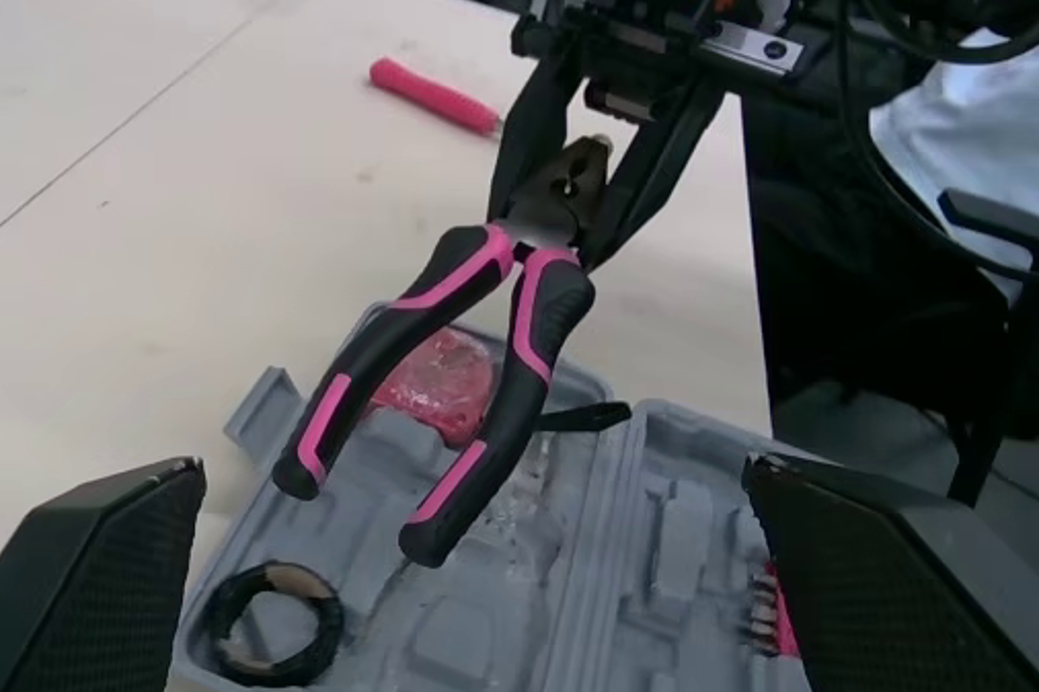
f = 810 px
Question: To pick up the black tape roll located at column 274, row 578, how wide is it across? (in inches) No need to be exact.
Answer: 2

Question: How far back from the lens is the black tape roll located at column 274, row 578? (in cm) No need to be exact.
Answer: 28

